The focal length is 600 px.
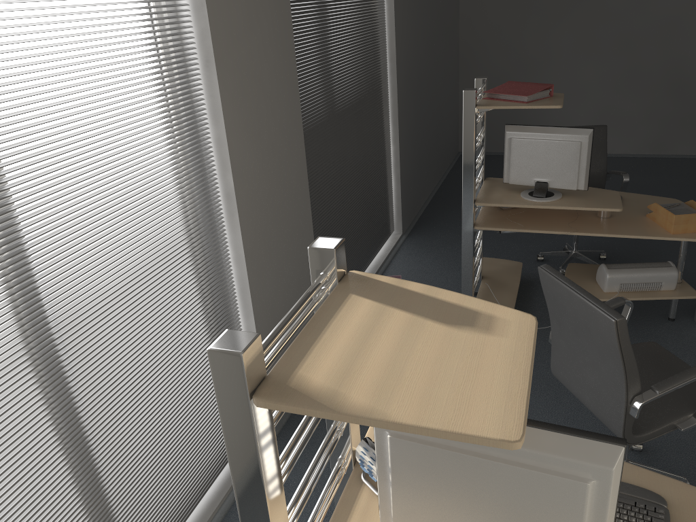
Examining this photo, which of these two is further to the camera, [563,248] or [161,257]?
[563,248]

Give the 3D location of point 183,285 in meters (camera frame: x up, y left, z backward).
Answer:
(-0.10, 0.67, -2.45)

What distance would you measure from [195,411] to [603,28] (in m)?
6.70

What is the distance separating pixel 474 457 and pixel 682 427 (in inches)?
59.4

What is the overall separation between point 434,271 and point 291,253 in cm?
192

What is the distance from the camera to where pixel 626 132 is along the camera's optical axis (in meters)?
7.46

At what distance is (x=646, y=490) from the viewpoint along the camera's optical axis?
5.74 ft

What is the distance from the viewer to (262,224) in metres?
2.94

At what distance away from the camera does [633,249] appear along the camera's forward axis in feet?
16.5

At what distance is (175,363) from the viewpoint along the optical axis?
244cm

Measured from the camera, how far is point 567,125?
7650 mm

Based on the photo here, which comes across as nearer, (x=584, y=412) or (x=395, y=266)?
(x=584, y=412)

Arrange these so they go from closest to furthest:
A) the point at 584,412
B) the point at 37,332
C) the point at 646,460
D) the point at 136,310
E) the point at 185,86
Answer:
the point at 37,332 < the point at 136,310 < the point at 185,86 < the point at 646,460 < the point at 584,412

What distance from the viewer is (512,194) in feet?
12.5

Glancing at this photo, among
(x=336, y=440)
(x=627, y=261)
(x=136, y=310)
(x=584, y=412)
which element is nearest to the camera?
(x=336, y=440)

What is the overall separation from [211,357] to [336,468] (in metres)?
0.77

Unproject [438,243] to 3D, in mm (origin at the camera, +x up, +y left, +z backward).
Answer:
(156, -818, -5437)

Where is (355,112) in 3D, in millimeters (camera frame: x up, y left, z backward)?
(1062, -56, -4312)

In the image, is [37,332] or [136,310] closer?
[37,332]

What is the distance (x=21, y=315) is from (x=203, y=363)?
101 centimetres

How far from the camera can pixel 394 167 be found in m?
5.35

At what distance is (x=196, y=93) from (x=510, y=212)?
2.28m

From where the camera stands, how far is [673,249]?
196 inches
